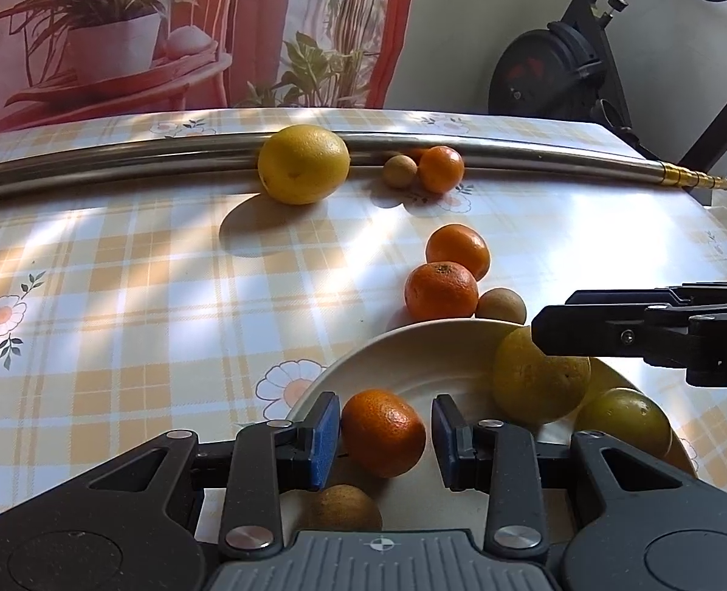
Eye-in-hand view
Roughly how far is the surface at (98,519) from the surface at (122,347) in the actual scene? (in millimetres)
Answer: Around 158 millimetres
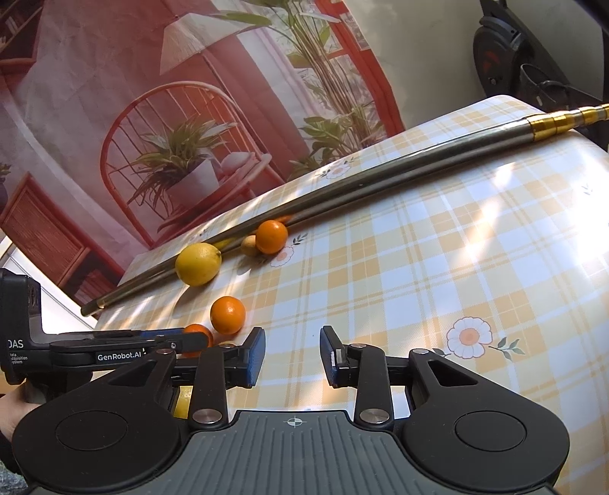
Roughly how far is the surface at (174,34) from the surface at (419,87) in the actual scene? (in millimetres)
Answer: Around 1011 millimetres
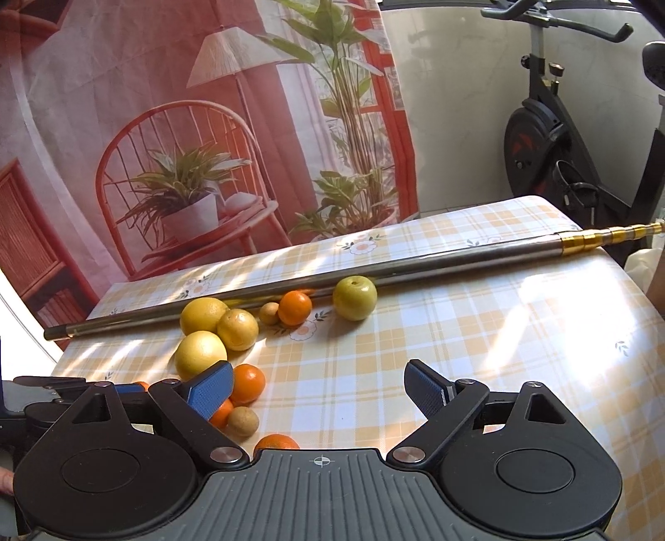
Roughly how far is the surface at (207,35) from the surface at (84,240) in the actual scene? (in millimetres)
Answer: Around 537 millimetres
